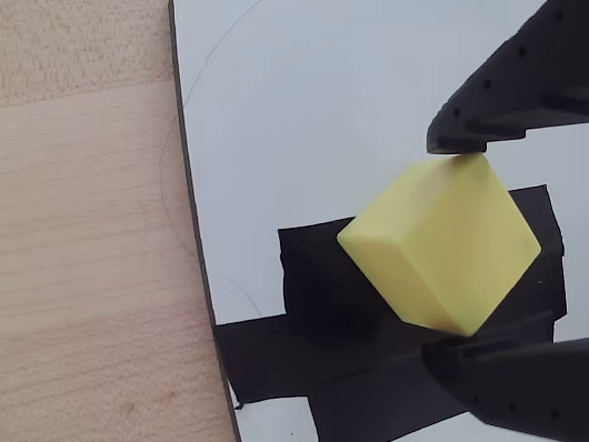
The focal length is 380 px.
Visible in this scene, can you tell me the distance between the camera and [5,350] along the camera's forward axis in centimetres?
12.6

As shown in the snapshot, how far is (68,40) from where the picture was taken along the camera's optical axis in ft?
0.46

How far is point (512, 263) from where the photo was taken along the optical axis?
12.5 cm

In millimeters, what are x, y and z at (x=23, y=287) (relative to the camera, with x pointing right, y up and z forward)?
(-92, -23, 128)

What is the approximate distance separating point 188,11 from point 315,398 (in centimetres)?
15.2

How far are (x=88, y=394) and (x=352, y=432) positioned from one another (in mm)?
101

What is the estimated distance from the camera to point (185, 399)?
14.0cm

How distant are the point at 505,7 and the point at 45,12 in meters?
0.19

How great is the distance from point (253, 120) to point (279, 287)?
0.07 meters

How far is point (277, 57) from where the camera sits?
0.503 ft

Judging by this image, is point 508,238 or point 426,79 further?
point 426,79

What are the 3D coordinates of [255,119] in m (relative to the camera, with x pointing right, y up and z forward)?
(-0.015, 0.039, 0.150)

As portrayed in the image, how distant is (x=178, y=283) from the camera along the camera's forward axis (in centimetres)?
14.2

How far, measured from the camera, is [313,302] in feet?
0.49

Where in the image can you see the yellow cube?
(439, 239)

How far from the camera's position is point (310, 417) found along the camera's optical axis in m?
0.15
